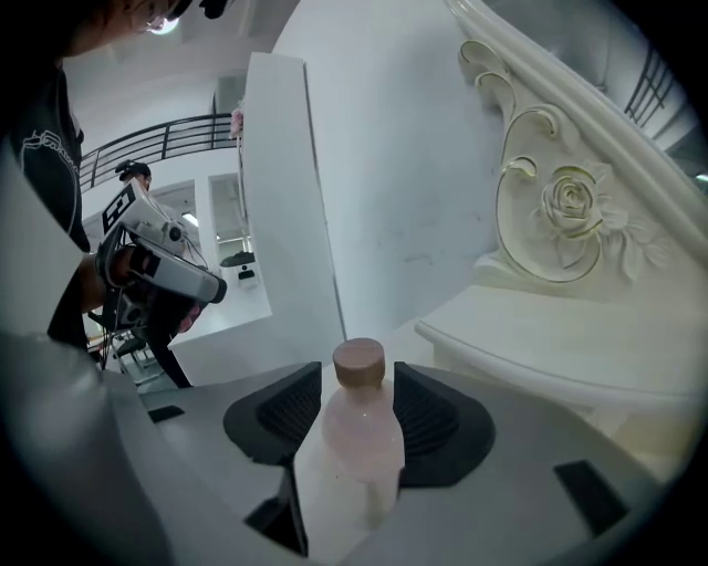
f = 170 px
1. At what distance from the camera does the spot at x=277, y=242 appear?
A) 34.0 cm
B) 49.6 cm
B)
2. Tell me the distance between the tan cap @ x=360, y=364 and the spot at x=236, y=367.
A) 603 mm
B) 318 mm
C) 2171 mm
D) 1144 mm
A)
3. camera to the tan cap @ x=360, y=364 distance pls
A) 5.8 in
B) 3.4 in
B)
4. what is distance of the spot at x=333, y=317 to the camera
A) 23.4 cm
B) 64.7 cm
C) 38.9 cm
B)
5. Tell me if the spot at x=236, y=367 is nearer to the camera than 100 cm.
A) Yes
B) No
A)
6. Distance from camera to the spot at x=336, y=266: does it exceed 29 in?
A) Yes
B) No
B)
